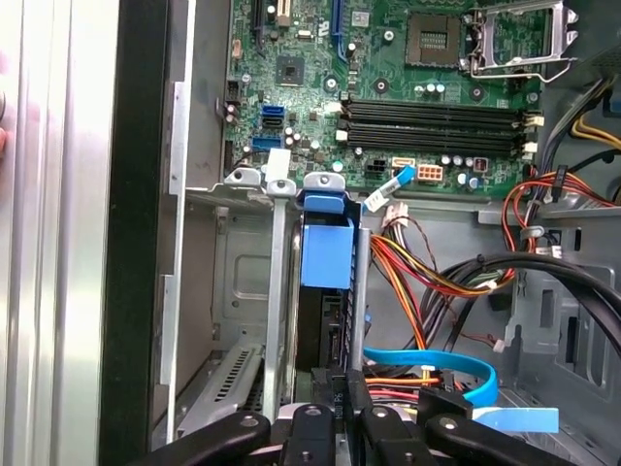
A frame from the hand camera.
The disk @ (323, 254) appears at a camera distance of 16.1 centimetres.
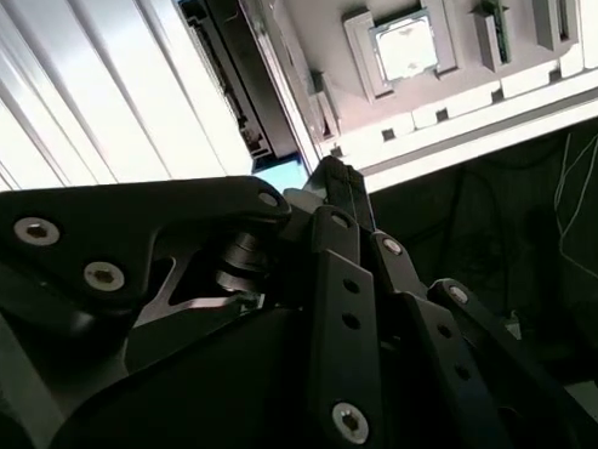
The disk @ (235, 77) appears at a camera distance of 17.1 centimetres.
